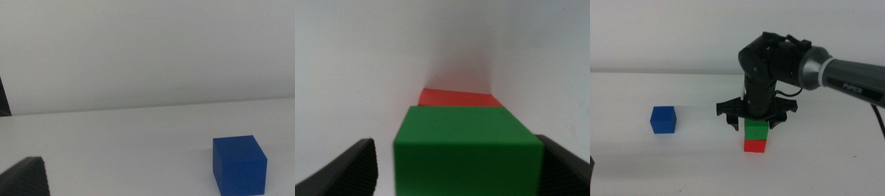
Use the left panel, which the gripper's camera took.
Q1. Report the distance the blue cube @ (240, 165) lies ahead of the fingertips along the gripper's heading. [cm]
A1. 20.0 cm

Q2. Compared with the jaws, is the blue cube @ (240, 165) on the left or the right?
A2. right

